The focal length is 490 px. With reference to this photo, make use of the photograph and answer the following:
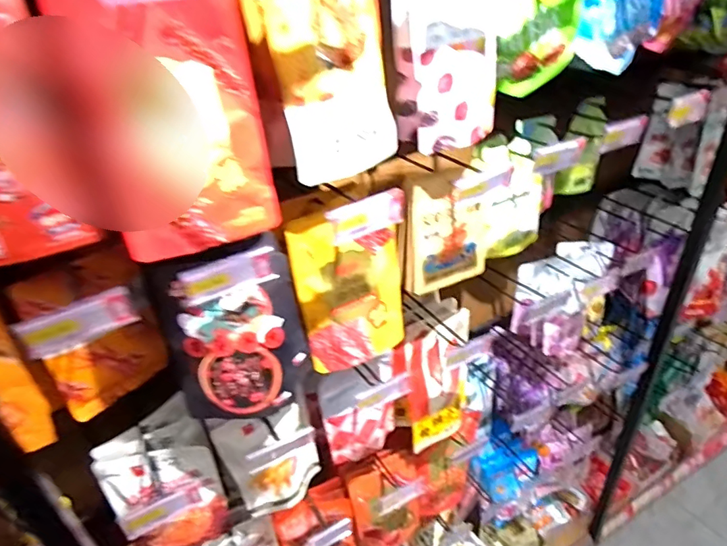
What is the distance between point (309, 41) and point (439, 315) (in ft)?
1.912

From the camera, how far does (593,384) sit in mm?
1342

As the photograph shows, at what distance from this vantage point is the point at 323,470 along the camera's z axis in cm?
98.9

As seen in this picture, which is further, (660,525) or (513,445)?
(660,525)

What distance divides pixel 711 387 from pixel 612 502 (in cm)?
83.2

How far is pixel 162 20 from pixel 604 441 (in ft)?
6.322

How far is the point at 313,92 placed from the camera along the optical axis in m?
0.572

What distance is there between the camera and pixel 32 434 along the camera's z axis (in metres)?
0.627

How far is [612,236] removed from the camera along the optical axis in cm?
131.1

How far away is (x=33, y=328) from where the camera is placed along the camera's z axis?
0.458 m

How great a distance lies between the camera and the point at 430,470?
44.56 inches

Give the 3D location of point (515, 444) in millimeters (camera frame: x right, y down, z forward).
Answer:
(448, 512, 1459)

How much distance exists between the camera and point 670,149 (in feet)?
3.927

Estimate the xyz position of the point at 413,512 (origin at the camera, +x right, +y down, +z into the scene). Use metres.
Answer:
(0.115, 0.554, 1.124)

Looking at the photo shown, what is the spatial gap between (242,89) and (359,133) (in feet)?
0.485

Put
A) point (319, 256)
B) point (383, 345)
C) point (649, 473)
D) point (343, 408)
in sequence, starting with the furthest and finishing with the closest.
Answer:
point (649, 473)
point (343, 408)
point (383, 345)
point (319, 256)

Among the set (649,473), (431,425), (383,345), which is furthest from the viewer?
(649,473)

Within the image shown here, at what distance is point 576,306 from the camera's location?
1071mm

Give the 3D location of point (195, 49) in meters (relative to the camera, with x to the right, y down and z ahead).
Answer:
(-0.166, -0.219, 0.484)

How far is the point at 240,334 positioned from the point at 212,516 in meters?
0.392

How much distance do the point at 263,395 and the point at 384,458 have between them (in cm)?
49.9

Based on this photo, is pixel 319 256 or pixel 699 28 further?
pixel 699 28

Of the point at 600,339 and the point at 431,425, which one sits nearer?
the point at 431,425
